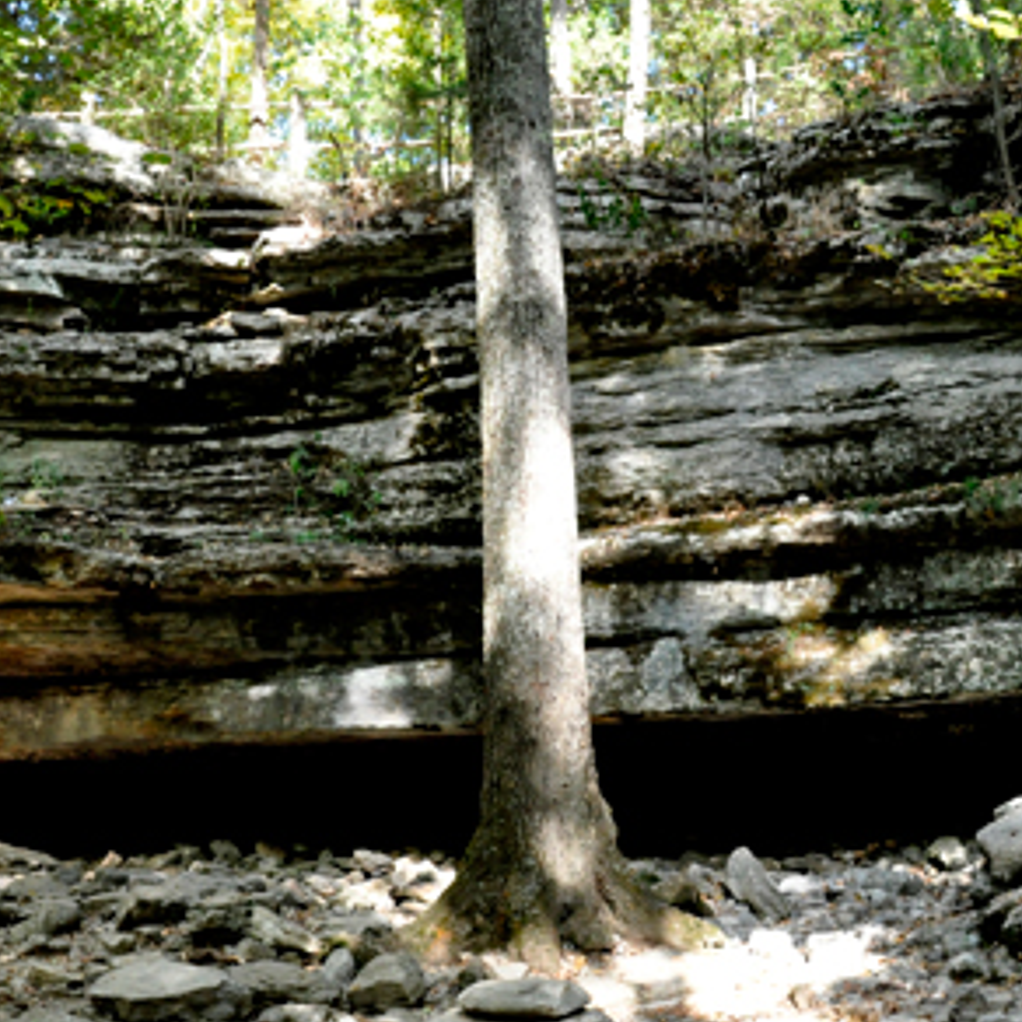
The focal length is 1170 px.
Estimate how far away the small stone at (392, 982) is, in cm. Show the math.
Edge pixels: (345, 989), (428, 989)
Actual span ≈ 38.4 cm
Span in the image = 428 − 345 = 83 px
Distance from the camera = focal length × actual span ÷ span in the image = 1170 × 38.4 ÷ 83 = 541.3 cm
